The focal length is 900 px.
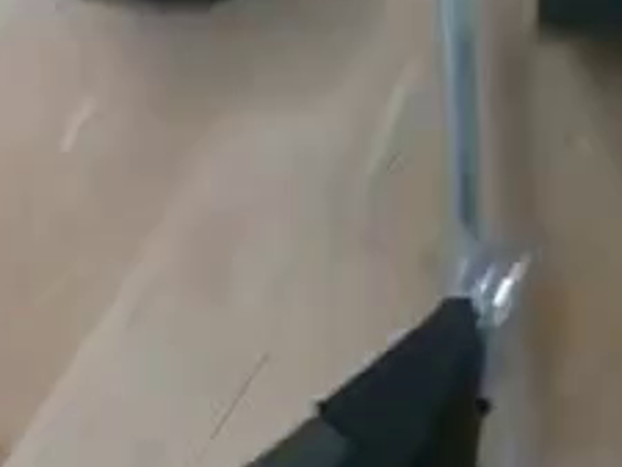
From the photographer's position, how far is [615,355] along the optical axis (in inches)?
4.55

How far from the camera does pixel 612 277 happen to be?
0.114 metres

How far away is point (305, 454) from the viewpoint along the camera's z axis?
7.1cm

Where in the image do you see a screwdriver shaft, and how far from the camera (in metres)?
[454,48], 0.116 metres

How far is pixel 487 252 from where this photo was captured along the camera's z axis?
0.391 ft

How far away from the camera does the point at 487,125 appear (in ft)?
0.382

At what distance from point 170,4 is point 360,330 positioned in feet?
0.170

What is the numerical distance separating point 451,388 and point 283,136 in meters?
0.055

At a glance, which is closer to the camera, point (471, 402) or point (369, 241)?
point (471, 402)

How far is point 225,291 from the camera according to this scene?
13.3 centimetres

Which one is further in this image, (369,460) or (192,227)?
(192,227)

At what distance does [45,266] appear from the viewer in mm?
143

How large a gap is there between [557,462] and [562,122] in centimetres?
4.7

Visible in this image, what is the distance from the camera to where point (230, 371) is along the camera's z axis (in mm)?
135

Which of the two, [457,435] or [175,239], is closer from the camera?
[457,435]

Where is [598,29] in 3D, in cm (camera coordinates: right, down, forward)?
(3.4, -2.4, 10.0)

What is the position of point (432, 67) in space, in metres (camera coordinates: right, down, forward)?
(0.016, -0.022, 0.118)
